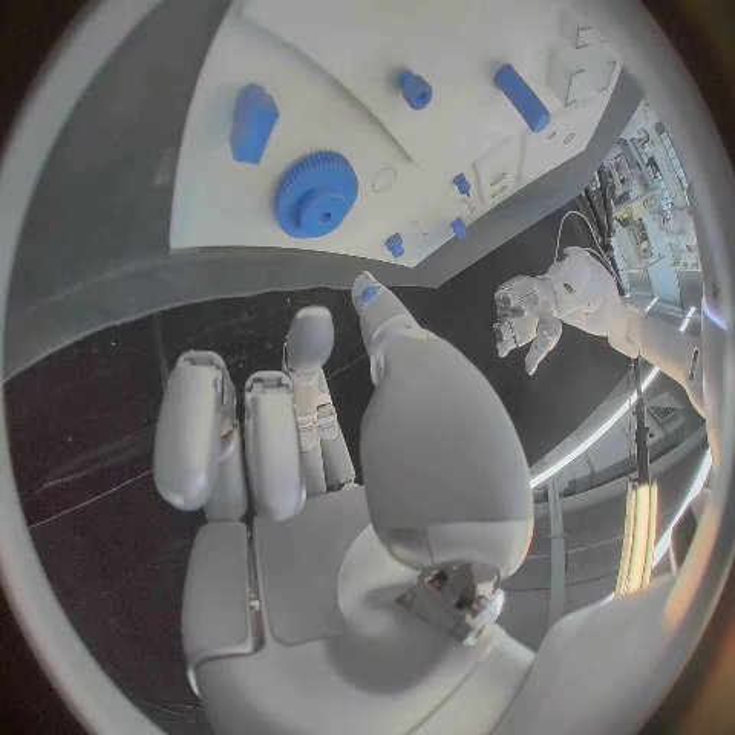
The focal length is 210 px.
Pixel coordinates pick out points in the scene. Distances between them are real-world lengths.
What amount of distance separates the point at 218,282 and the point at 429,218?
25.8cm

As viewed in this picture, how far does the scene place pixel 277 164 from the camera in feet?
0.308

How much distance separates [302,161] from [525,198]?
1.438ft

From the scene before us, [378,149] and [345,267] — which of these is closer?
[378,149]

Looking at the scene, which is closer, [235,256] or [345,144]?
[345,144]

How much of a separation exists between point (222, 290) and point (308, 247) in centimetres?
9.3

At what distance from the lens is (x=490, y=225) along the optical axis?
0.366m

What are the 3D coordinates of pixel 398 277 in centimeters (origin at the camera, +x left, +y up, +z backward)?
(-8.5, 15.7, -43.5)

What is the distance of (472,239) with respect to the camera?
0.406m

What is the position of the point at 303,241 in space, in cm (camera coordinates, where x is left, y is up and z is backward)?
(5.3, 9.4, -17.5)

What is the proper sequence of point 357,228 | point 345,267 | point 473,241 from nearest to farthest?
point 357,228, point 345,267, point 473,241

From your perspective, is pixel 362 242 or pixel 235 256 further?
pixel 362 242

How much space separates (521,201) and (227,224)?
1.602 feet

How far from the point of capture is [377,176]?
0.141 metres

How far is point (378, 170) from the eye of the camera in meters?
0.135

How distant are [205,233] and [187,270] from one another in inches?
1.54

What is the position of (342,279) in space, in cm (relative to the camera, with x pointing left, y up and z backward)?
(2.8, 10.8, -30.6)

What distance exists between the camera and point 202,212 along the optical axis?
90 mm

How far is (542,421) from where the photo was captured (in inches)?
37.31

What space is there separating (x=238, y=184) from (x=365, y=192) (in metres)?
0.103

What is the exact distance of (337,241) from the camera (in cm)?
20.4

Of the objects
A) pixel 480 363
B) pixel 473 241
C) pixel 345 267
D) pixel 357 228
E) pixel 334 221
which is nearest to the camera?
pixel 334 221

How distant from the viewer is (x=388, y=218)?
20.4 centimetres
